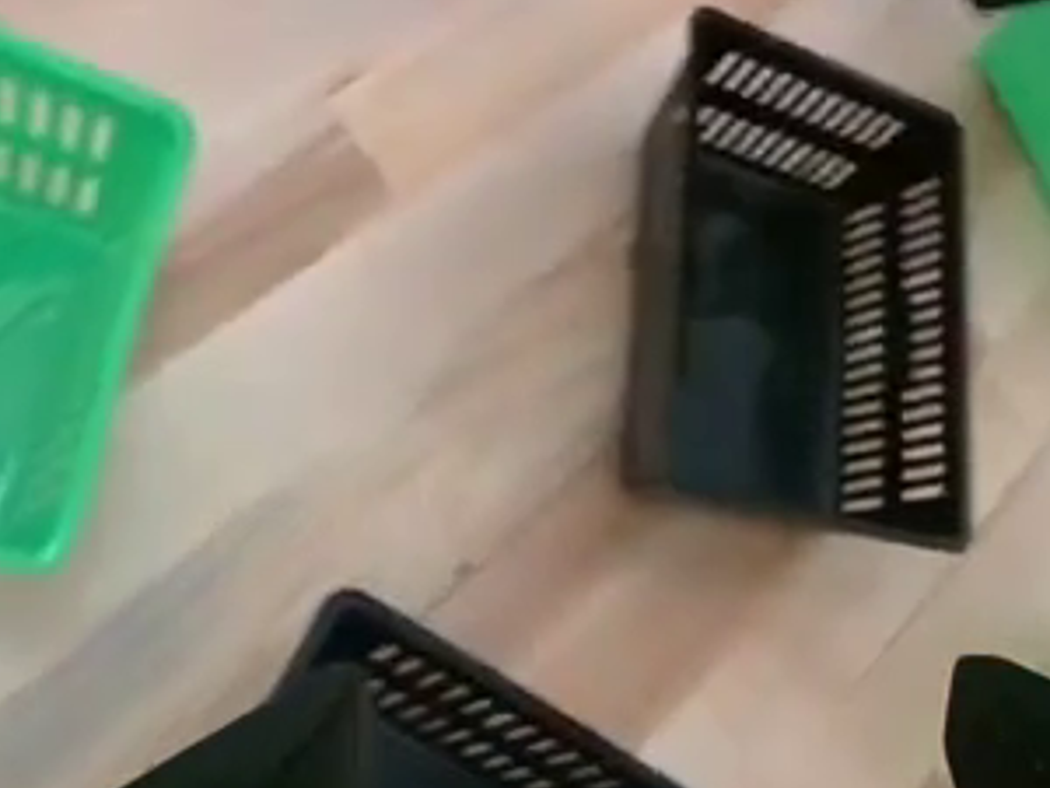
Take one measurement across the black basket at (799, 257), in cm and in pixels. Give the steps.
Real span ≈ 15.3 cm
Edge pixels: (794, 518), (821, 56)
Apparent span = sqrt((821 - 794)^2 + (518 - 56)^2) = 463 px
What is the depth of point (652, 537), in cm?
36.7
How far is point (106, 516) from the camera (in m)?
0.29
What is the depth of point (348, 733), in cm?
9.4
